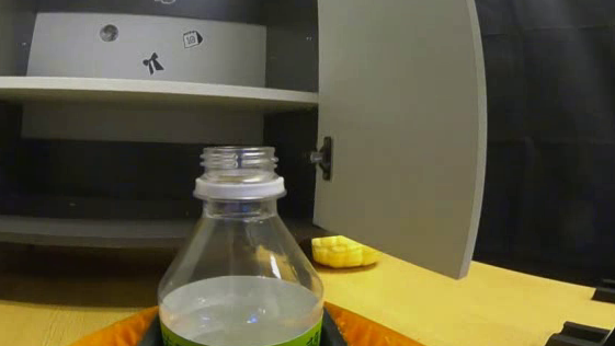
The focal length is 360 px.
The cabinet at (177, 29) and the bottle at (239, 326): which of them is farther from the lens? The cabinet
